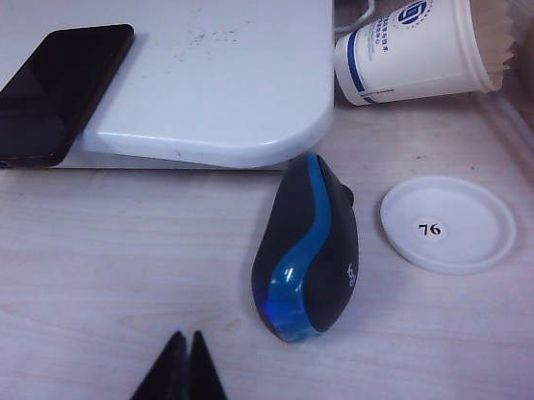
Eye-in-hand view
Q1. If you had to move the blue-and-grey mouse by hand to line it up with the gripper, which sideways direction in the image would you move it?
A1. left

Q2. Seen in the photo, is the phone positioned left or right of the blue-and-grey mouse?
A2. left

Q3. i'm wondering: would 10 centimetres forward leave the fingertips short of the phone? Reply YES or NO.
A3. YES

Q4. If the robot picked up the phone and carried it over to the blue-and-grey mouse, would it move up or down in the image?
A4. down

